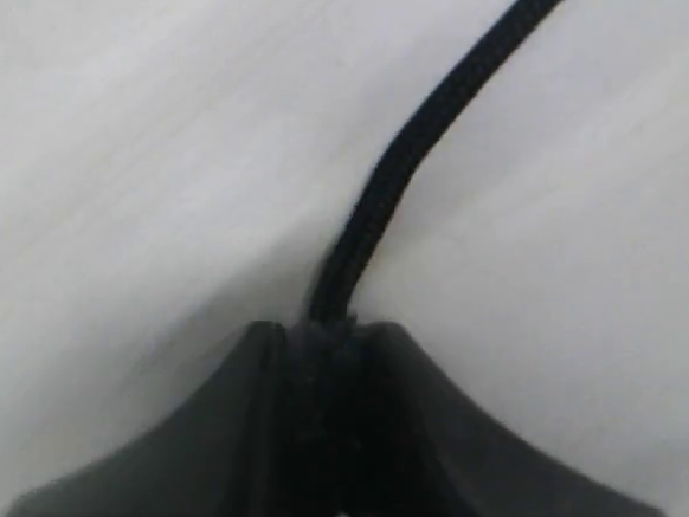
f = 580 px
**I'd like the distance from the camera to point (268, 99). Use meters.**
0.123 m

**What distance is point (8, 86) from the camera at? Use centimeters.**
12.5 cm

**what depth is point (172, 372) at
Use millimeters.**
135 mm

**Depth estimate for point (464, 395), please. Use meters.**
0.087 m

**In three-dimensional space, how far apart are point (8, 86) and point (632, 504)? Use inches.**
5.3 in

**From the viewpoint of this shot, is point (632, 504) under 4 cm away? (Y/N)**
N

